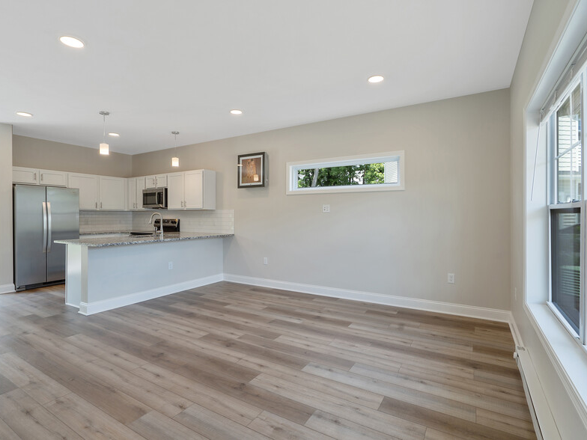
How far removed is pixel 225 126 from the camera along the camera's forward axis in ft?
16.2

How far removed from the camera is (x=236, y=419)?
1.86 meters

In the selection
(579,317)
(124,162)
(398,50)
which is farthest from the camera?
(124,162)

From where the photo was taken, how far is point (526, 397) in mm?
1968

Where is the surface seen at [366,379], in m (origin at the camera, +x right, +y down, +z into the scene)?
(0.54, 1.17, 2.27)

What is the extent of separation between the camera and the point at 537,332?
6.02 ft

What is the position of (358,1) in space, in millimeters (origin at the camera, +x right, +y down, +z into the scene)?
(433, -1457, 2060)

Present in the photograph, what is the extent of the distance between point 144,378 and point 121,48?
2.66m

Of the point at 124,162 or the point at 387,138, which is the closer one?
the point at 387,138

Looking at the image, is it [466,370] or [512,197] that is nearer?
[466,370]

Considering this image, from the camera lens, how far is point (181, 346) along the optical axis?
290 cm

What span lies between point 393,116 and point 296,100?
1282 mm

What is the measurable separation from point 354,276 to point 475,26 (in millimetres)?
3064

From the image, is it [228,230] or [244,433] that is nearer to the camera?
[244,433]

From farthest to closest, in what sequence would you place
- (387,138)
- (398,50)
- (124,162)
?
1. (124,162)
2. (387,138)
3. (398,50)

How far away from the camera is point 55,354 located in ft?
9.01

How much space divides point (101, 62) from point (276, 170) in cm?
268

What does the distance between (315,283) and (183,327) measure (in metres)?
2.01

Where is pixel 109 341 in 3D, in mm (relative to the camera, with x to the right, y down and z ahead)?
(-1752, 1162, 3018)

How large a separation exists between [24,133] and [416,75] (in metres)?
6.27

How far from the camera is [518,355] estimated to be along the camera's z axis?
2.41 metres

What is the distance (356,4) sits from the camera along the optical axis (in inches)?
82.5

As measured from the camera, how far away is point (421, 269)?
12.6ft
